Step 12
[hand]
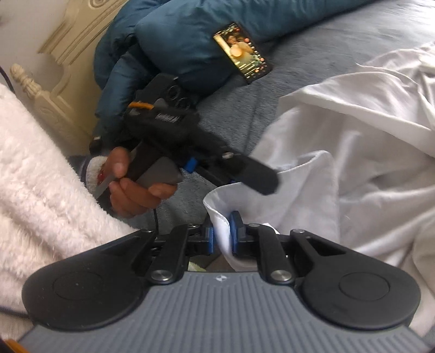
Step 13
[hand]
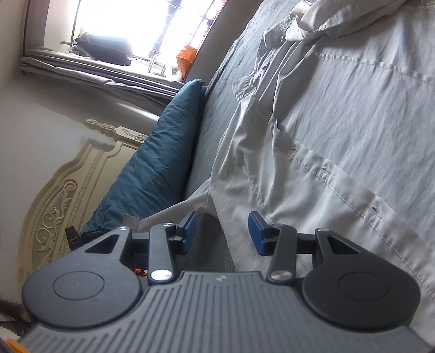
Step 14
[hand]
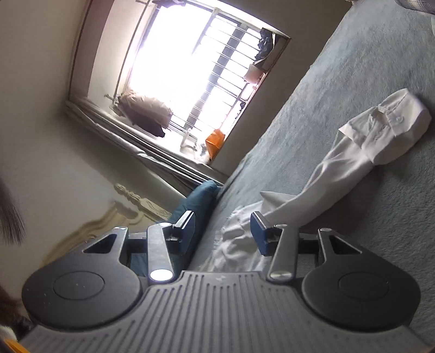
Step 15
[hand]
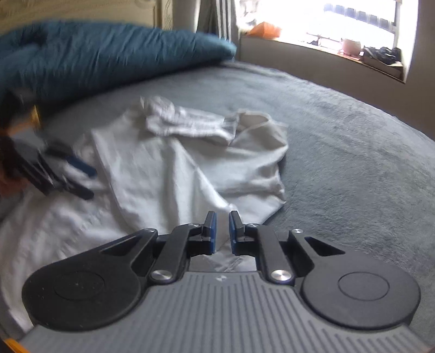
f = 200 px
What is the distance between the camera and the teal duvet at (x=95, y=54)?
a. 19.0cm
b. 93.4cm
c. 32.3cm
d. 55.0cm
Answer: d. 55.0cm
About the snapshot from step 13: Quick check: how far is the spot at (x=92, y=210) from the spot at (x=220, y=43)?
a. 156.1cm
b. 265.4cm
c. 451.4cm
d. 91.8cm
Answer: a. 156.1cm
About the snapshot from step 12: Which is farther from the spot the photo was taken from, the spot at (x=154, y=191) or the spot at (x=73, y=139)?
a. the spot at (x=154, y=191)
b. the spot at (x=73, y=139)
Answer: b. the spot at (x=73, y=139)
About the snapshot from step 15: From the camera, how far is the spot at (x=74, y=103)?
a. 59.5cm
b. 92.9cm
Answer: a. 59.5cm
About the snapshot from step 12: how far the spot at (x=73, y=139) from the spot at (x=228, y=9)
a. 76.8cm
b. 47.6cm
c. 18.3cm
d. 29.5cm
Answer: a. 76.8cm
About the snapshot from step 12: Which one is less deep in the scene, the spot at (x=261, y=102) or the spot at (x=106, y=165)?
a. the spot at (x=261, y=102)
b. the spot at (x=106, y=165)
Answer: b. the spot at (x=106, y=165)
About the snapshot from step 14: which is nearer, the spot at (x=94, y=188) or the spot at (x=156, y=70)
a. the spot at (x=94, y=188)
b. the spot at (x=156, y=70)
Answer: a. the spot at (x=94, y=188)
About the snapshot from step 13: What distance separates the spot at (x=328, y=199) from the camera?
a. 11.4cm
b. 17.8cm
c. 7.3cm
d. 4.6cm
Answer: b. 17.8cm
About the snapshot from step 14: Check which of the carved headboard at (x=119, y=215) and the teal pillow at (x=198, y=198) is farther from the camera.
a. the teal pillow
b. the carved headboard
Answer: b. the carved headboard
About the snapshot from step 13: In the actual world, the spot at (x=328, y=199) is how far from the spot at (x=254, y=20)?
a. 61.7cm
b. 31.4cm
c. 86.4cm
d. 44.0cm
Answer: c. 86.4cm
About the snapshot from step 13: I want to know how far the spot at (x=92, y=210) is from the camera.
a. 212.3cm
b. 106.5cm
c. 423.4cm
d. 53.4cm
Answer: b. 106.5cm
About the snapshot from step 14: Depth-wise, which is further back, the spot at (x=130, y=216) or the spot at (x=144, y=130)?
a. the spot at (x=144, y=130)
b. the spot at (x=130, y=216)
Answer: a. the spot at (x=144, y=130)
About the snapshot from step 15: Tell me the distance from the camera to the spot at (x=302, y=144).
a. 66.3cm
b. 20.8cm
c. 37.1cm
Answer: c. 37.1cm
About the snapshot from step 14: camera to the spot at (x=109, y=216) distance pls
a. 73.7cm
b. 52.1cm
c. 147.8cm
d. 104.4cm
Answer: c. 147.8cm
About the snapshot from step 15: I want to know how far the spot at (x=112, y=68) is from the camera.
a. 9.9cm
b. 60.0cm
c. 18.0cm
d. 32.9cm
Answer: b. 60.0cm
